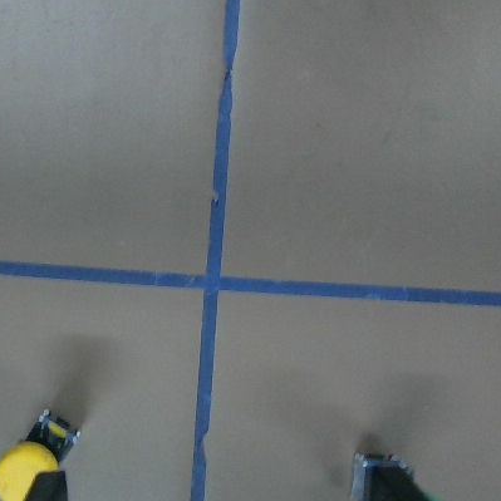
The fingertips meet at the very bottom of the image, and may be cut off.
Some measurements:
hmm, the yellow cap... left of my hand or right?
Left
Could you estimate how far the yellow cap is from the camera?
13.7 inches
